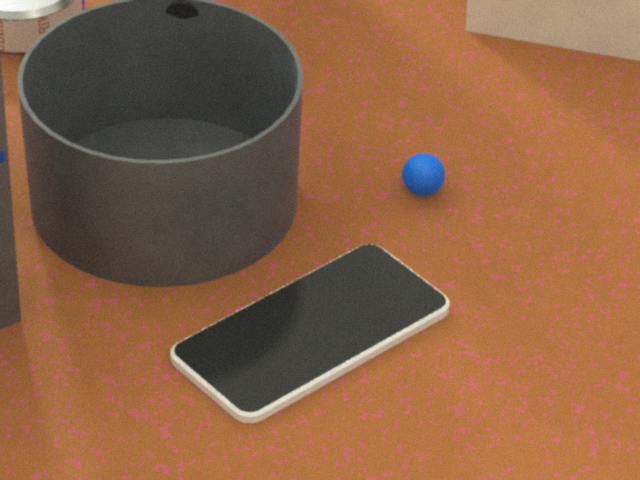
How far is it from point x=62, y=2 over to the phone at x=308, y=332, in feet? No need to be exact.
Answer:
1 ft.
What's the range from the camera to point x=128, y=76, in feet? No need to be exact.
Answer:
5 ft.
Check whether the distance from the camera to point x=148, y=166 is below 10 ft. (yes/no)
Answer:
Yes.
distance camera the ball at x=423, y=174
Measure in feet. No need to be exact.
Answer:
5 ft.
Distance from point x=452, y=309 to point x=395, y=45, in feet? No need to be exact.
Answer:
1 ft.
